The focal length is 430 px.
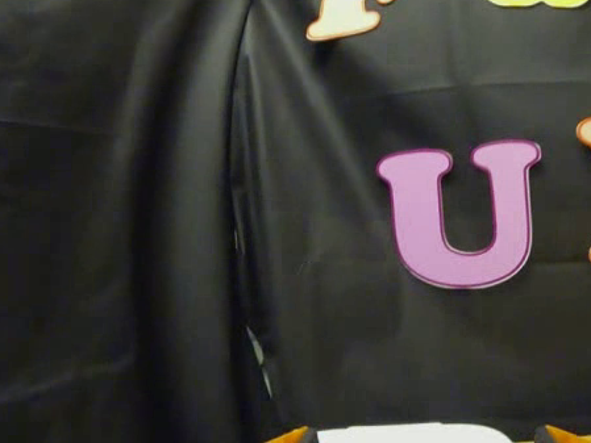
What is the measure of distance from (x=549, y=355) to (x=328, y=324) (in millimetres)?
413

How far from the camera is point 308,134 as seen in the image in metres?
0.814

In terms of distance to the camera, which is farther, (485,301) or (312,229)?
(312,229)

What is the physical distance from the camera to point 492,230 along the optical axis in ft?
2.107

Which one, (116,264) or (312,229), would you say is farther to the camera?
(312,229)

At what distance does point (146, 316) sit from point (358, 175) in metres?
0.462

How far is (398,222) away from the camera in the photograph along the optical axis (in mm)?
711

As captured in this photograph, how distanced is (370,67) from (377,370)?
66.6 cm

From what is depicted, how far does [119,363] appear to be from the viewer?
0.559 metres

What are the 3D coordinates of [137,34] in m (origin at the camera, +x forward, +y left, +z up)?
(0.635, 0.301, 0.360)

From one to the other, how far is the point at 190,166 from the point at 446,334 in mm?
570

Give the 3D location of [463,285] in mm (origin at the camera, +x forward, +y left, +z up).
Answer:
(659, -281, -124)

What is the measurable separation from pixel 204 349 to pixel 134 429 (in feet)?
0.695

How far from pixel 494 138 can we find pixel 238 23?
64.1 cm

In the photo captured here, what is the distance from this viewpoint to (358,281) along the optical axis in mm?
755

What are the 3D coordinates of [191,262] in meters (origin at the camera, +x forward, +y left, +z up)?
(0.722, 0.185, -0.076)

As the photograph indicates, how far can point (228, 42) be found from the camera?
0.842 m

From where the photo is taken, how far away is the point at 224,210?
2.575ft

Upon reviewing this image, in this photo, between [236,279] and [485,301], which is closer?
[485,301]

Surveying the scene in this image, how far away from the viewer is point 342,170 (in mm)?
783

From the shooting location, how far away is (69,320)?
502 mm
